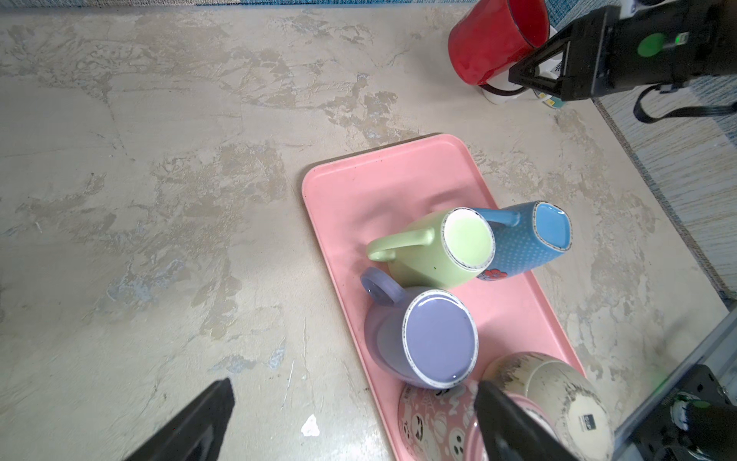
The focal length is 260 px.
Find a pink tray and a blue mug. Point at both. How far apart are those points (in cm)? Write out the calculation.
Pink tray: at (369, 193), depth: about 34.7 cm
Blue mug: at (531, 228), depth: about 26.4 cm
Gap across the image: about 16.7 cm
Depth gap = 34.7 - 26.4 = 8.3 cm
Straight-line distance = sqrt(gap across the image^2 + depth gap^2) = sqrt(16.7^2 + 8.3^2) = 18.6 cm
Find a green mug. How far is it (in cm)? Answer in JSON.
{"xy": [441, 252], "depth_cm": 23.4}
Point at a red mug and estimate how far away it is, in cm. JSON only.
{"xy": [503, 29], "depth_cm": 31.1}
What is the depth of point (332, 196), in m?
0.33
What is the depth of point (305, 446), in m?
0.25
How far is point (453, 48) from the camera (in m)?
0.37
